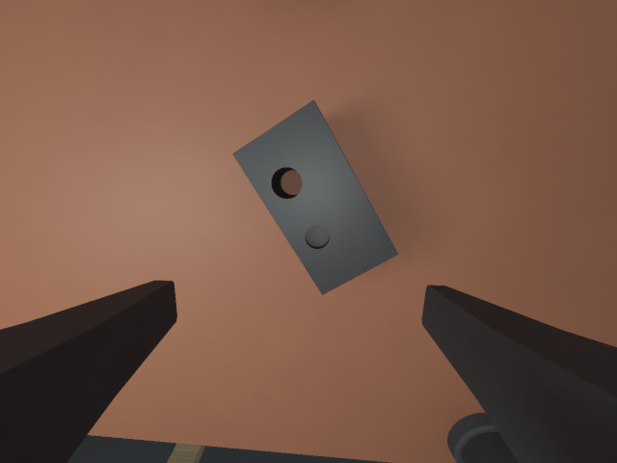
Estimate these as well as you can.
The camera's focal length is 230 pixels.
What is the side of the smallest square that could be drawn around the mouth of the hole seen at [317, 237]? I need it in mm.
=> 22 millimetres
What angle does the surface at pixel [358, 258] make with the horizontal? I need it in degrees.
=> 0°
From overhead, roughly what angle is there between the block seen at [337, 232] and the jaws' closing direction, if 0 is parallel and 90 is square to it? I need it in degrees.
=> 57°
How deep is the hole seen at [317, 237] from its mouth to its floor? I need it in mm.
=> 8 millimetres
